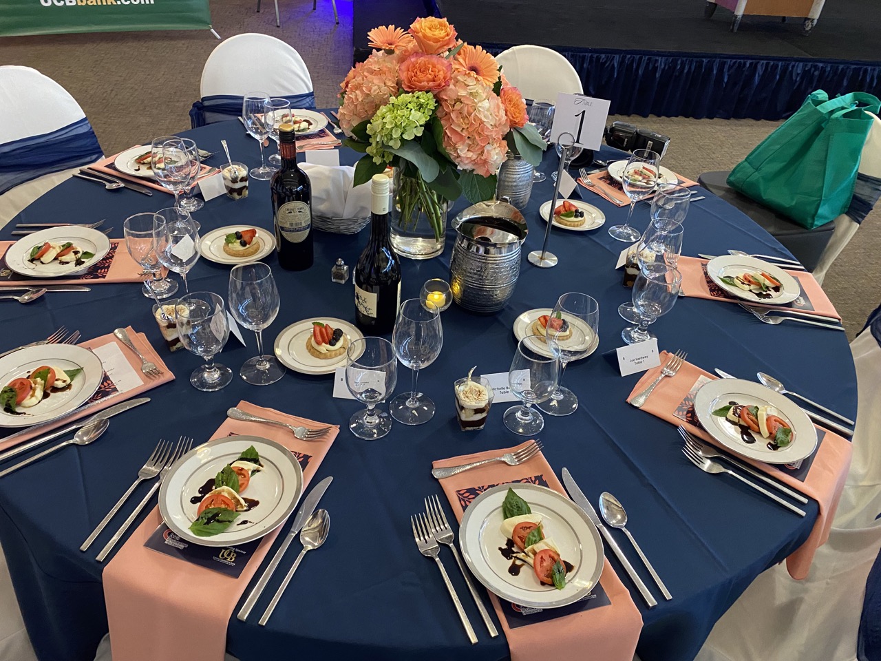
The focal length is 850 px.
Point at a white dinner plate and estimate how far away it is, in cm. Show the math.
Location: (260, 487)
Edges: (160, 501), (302, 477)
Apparent size = sqrt((302 - 160)**2 + (501 - 477)**2) = 144 px
True size ~ 19.0 cm
Depth = focal length * true size / apparent size = 850 * 19.0 / 144 = 112.2 cm
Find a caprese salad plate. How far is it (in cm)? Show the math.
Location: (531, 544)
Edges: (464, 515), (598, 578)
Apparent size = sqrt((598 - 464)**2 + (578 - 515)**2) = 148 px
True size ~ 18.6 cm
Depth = focal length * true size / apparent size = 850 * 18.6 / 148 = 106.8 cm
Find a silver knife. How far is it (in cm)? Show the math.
Location: (285, 544)
Edges: (239, 617), (327, 477)
Apparent size = sqrt((327 - 239)**2 + (617 - 477)**2) = 165 px
True size ~ 21.2 cm
Depth = focal length * true size / apparent size = 850 * 21.2 / 165 = 109.2 cm
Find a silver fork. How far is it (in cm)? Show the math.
Location: (449, 540)
Edges: (427, 498), (494, 637)
Apparent size = sqrt((494 - 427)**2 + (637 - 498)**2) = 154 px
True size ~ 19.9 cm
Depth = focal length * true size / apparent size = 850 * 19.9 / 154 = 109.8 cm
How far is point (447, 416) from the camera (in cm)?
125.3
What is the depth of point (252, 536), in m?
1.05
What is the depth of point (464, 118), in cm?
129.8
